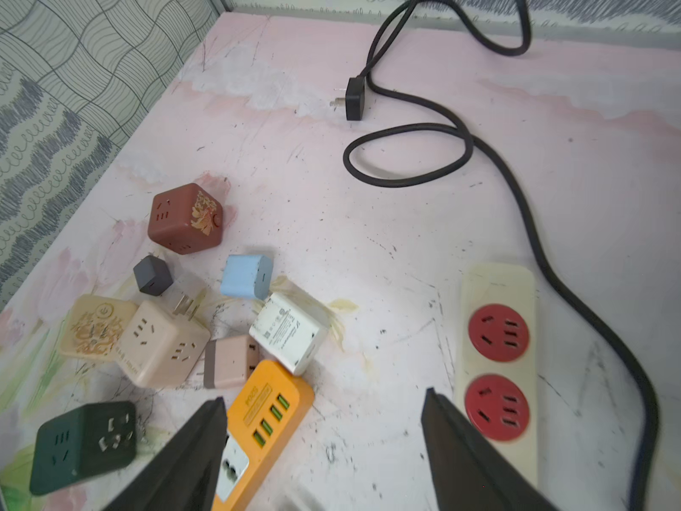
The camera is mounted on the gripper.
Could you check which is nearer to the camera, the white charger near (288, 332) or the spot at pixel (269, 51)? The white charger near (288, 332)
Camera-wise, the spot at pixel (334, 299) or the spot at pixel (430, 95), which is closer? The spot at pixel (334, 299)
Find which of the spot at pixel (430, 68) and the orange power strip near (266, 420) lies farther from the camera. The spot at pixel (430, 68)
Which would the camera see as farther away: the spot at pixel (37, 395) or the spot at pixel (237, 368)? The spot at pixel (37, 395)
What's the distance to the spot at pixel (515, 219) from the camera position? 10.3 inches
